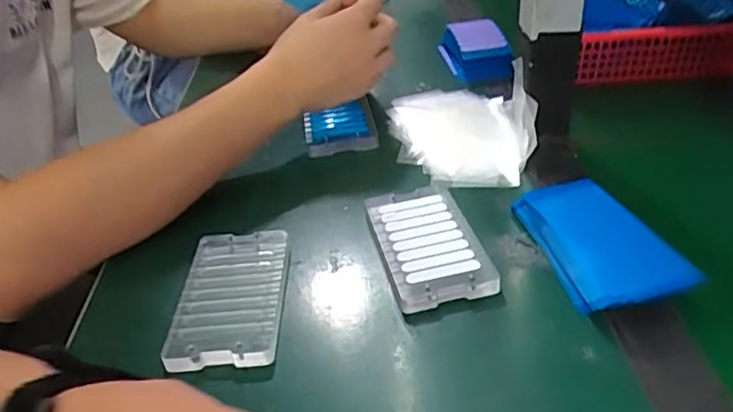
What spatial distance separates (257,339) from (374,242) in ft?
0.379

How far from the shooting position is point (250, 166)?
0.554 meters

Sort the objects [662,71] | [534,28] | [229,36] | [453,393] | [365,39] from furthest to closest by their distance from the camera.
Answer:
[229,36], [662,71], [365,39], [534,28], [453,393]

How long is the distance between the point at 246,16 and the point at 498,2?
620 mm

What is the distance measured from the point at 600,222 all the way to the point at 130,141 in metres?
0.349

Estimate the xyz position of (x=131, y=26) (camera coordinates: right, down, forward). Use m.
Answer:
(-0.274, -0.209, 0.725)

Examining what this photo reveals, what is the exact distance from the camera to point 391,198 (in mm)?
496

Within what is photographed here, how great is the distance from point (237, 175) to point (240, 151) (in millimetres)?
22

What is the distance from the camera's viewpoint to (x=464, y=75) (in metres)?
0.679

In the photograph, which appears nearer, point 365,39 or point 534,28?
point 534,28

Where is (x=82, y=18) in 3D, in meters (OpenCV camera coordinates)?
(-0.333, -0.220, 0.730)

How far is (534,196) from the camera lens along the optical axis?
455 millimetres

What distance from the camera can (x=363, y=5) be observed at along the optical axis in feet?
1.832

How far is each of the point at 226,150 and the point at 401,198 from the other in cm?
15.9

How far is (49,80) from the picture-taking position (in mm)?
741

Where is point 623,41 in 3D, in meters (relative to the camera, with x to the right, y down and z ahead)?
(0.262, -0.167, 0.631)

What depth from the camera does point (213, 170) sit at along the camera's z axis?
0.525 m

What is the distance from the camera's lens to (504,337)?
37.7cm

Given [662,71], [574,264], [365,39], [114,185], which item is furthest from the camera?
[662,71]

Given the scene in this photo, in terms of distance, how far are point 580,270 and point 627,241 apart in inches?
1.53

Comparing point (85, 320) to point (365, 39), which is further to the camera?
point (365, 39)

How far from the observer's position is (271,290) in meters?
0.414

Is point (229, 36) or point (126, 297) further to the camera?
point (229, 36)
